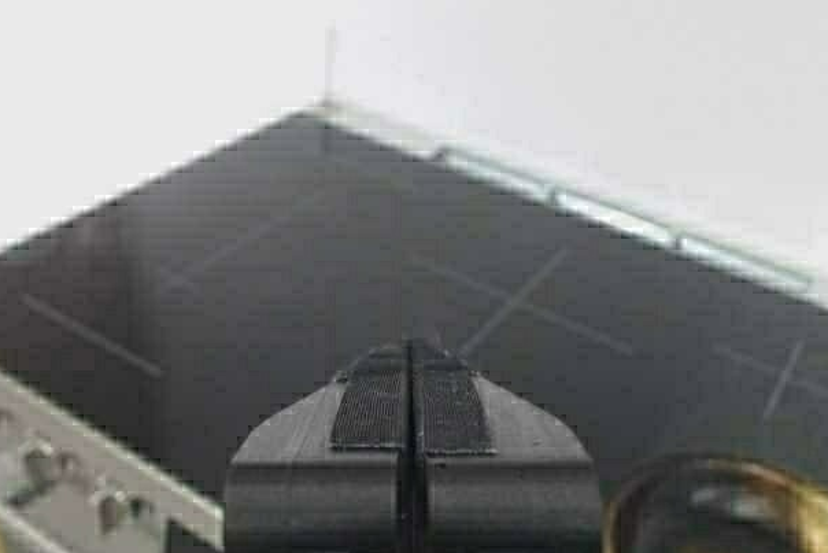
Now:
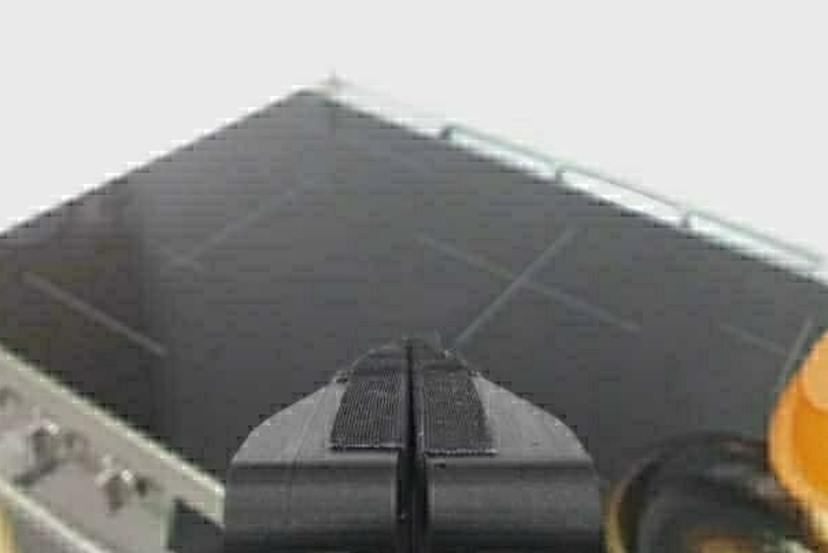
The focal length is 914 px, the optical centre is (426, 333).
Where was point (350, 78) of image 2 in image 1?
[339, 100]
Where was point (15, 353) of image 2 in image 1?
[15, 375]
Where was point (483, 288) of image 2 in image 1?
[476, 310]
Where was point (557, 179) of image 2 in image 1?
[550, 200]
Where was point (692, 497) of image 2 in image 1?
[684, 518]
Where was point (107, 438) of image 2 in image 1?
[106, 460]
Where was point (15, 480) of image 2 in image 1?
[4, 502]
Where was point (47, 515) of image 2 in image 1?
[37, 537]
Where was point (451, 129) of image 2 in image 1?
[443, 151]
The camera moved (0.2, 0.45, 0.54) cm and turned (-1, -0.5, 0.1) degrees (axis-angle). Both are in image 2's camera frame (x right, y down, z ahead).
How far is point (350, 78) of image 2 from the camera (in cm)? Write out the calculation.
Match in image 1: (339, 100)
Lens distortion: small
Without the rotation = (339, 100) rotated by (1, 0.5, -0.1) degrees = (346, 83)
Shift in y = 83 − 78 = 5 px, too small to triangulate
Depth by eye ≈ 106.8 cm
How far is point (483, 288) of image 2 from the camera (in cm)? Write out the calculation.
Match in image 1: (476, 310)
Lens distortion: small
Without the rotation = (476, 310) rotated by (1, 0.5, -0.1) degrees = (484, 294)
Shift in y = 294 − 288 = 6 px, too small to triangulate
Depth by eye ≈ 83.5 cm
